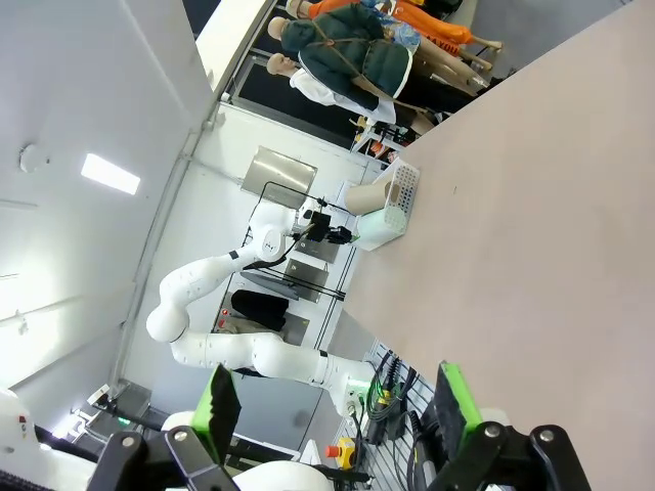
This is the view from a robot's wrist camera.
Operator: Is the point at (x=51, y=345) nearer than 1 metre to the camera or not? Reply YES or NO.
Robot: NO
Operator: Distance of the point at (x=354, y=84) from the lens?
Robot: 2.13 metres
Operator: I want to know how far the point at (x=175, y=400) is from the point at (x=93, y=185).
Robot: 2.61 metres
Operator: Give an estimate of the distance between the point at (x=434, y=266) and the point at (x=59, y=34).
Robot: 2.04 metres
Operator: Is the point at (x=175, y=400) farther from the camera than the point at (x=59, y=34), or is it the other way around?
Robot: The point at (x=175, y=400)
